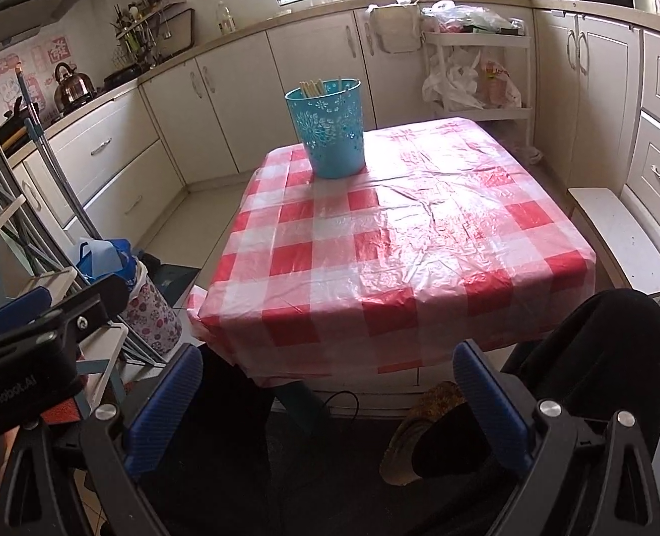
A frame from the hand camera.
Does the photo show a blue perforated bucket? True or false?

True.

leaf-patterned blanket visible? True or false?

False.

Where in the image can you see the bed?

Not in this picture.

